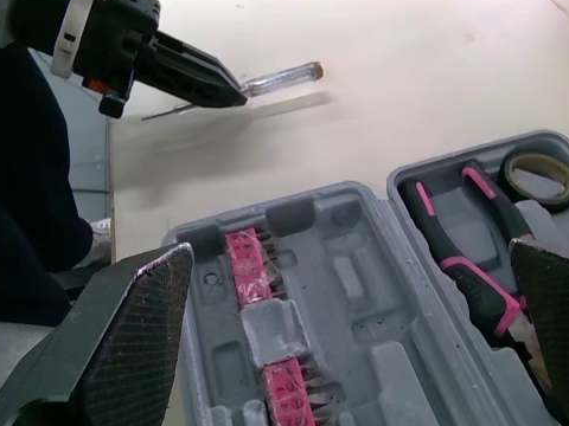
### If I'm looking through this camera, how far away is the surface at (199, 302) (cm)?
24.0 cm

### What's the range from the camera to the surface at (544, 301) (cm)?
8.5 cm

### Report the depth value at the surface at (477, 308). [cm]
21.4 cm

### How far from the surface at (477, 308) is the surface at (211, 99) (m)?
0.211 m

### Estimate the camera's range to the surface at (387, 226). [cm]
25.0 cm

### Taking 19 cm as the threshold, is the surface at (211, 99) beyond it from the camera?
Yes

